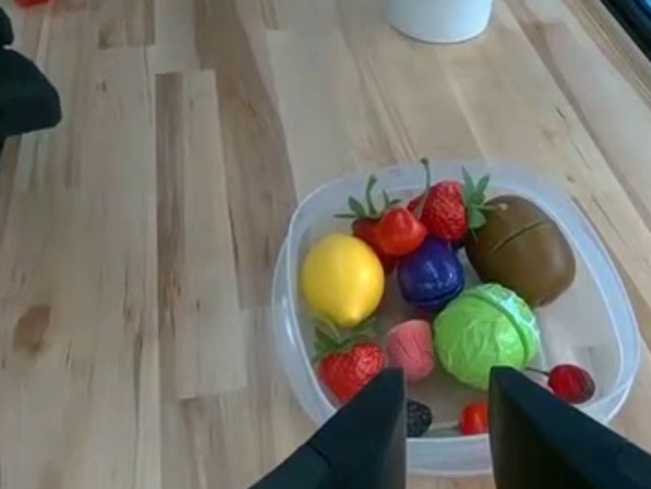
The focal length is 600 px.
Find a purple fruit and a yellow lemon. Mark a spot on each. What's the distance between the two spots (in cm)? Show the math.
Purple fruit: pixel (430, 272), depth ≈ 31.3 cm
Yellow lemon: pixel (340, 268), depth ≈ 30.5 cm
Offset in the image plane ≈ 4.6 cm
Depth offset = 31.3 - 30.5 = 0.8 cm
Total distance = √(offset in the image plane² + depth offset²) = √(4.6² + 0.8²) = 4.7 cm
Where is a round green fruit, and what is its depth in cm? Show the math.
Pixel: (487, 325)
Opposite edges: (440, 359), (530, 309)
Size in the image = √((530 - 440)² + (359 - 309)²) = 103 px
Physical size ≈ 5.1 cm
Depth = focal length × physical size / size in the image = 600 × 5.1 / 103 = 29.7 cm
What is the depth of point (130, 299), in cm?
33.4
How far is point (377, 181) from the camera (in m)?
0.385
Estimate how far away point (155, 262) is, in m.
0.350
